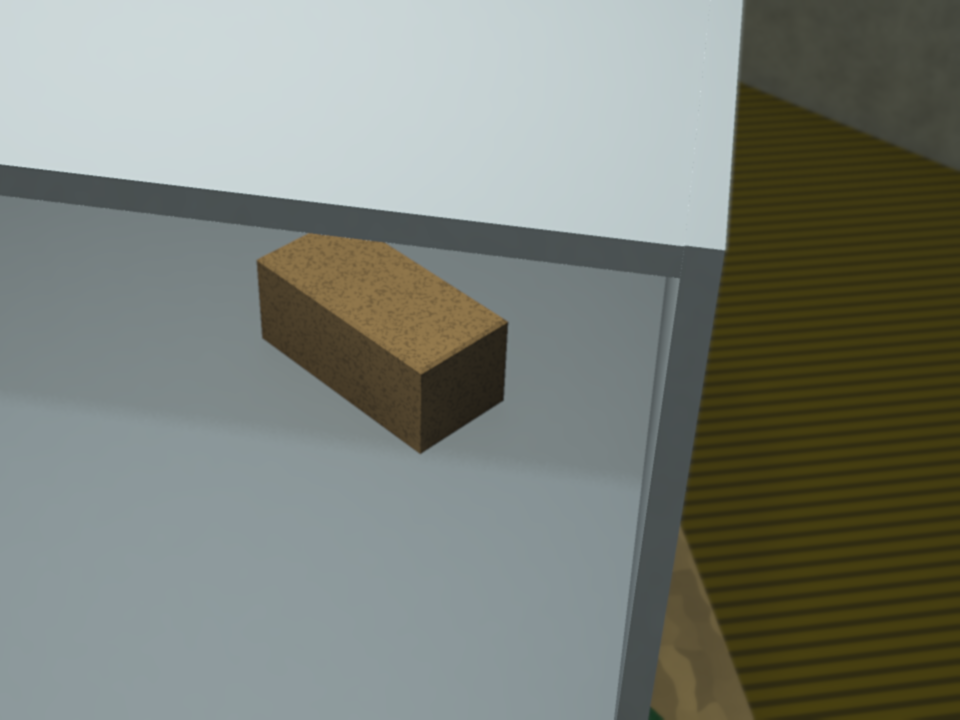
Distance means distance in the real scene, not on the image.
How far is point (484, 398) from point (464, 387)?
0.01m

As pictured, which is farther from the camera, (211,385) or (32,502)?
(211,385)

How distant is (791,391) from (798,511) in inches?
11.17

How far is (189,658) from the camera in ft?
1.08

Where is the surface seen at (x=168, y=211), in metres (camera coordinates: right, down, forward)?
(-0.045, -0.021, 0.226)

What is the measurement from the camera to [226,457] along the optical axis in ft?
1.24

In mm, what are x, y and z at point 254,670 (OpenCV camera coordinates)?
(-47, 65, 329)

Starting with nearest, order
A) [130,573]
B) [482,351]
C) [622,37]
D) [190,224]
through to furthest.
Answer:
[622,37] → [130,573] → [482,351] → [190,224]

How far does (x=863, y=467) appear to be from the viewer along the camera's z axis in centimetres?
248.4

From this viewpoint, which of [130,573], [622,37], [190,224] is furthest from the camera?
[190,224]

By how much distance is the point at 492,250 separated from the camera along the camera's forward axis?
0.726ft

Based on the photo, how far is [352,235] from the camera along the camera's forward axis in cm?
22.4

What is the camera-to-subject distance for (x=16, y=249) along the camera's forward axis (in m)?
0.44

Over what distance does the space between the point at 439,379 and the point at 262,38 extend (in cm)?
13.0

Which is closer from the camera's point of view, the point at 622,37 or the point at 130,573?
the point at 622,37

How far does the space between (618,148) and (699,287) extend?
28 mm

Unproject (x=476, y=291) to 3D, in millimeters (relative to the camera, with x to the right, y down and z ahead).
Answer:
(-1, -19, 432)

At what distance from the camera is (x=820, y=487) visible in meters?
2.45

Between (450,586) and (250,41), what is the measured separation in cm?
14.1

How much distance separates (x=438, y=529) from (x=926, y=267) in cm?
268.7

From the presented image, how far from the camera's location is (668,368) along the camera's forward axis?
0.23 meters

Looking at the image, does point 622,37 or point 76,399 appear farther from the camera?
point 76,399

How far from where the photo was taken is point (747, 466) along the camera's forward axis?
2477 millimetres
